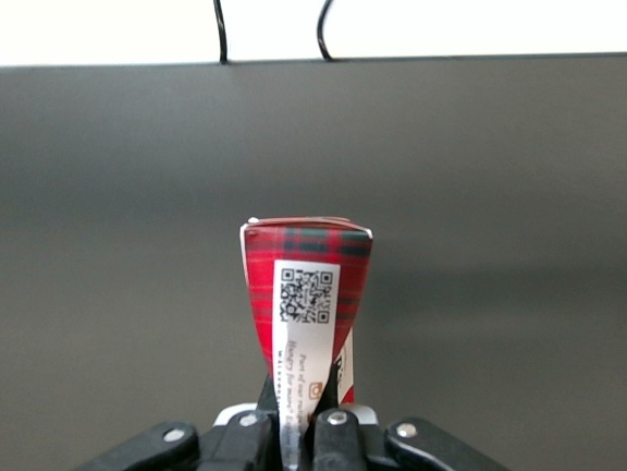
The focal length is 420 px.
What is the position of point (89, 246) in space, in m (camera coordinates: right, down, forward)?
(-0.188, 0.010, 0.362)

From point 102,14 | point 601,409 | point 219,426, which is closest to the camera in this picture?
point 219,426

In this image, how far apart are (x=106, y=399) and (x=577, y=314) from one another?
403 millimetres

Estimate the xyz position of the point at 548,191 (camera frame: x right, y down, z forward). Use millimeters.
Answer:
(202, -38, 354)

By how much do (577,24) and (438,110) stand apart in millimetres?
145

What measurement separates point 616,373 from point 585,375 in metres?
0.027

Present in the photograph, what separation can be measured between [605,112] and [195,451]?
41.1cm

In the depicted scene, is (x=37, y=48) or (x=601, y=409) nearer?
(x=601, y=409)

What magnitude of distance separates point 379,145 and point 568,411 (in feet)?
0.906

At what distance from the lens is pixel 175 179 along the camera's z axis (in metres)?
0.364

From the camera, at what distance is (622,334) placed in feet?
1.131

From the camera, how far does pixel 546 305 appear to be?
0.348 m

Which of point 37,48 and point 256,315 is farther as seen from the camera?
point 37,48

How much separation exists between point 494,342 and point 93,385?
1.111ft

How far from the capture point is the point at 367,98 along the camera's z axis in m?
0.363

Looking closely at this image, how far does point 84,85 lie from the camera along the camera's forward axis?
0.371 meters

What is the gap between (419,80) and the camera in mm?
363

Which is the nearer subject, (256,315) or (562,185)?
(256,315)

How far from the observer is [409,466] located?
9.8 centimetres

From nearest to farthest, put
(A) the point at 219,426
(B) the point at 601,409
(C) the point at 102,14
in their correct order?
(A) the point at 219,426
(B) the point at 601,409
(C) the point at 102,14

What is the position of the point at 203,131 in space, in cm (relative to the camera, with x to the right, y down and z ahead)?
(-9.4, -8.9, 36.6)

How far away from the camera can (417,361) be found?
1.144 ft

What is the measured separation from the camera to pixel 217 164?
1.193 feet
